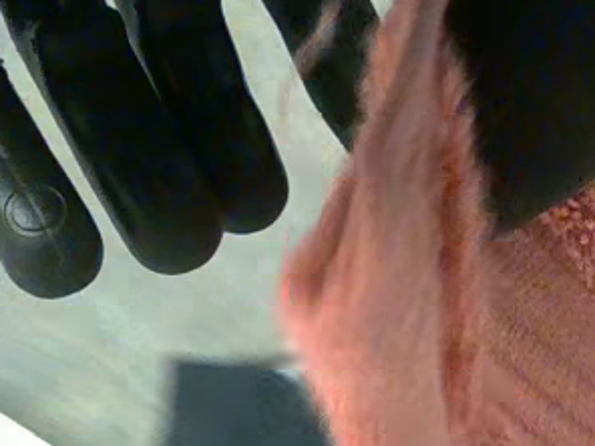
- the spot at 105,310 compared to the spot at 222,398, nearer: the spot at 222,398
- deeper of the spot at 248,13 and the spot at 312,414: the spot at 248,13
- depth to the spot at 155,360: 77.1 centimeters
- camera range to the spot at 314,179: 76.7 centimeters
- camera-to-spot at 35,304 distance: 73.8 centimeters
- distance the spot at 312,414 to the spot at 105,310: 31.1 centimeters
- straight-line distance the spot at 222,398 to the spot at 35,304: 27.7 centimeters
